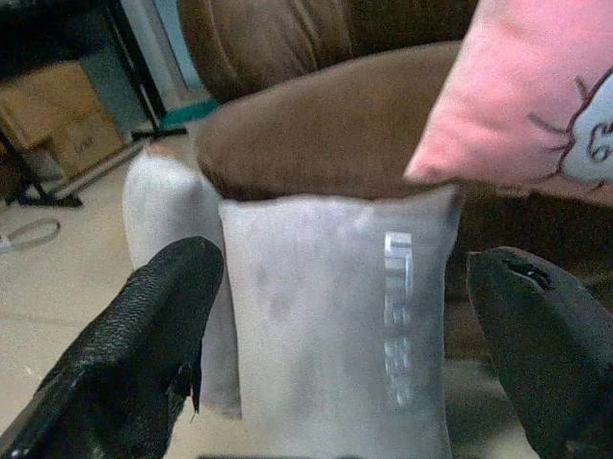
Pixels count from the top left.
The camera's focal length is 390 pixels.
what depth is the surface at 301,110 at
52 cm
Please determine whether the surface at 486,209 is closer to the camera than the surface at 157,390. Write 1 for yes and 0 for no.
0
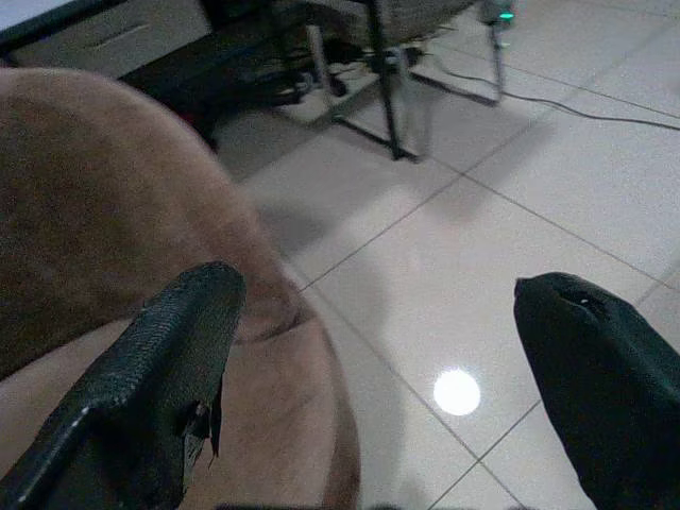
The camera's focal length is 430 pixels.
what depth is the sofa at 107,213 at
51 cm
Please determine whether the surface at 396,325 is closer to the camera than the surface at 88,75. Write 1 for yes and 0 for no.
0
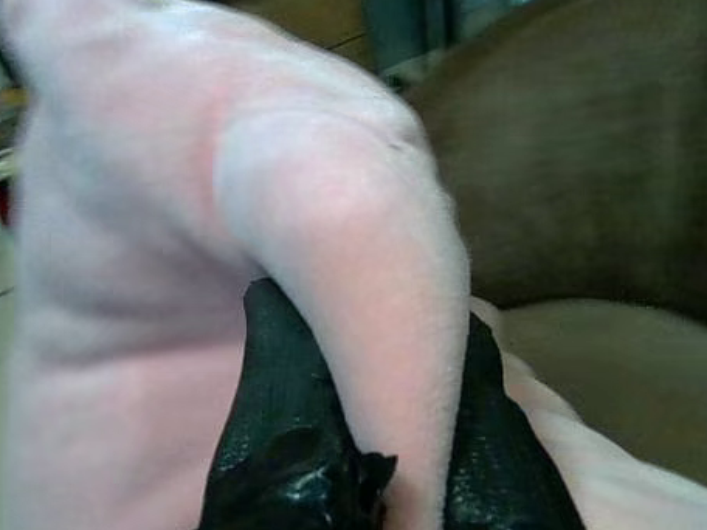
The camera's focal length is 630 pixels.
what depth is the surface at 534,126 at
64 cm
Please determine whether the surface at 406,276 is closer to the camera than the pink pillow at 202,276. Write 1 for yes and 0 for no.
1
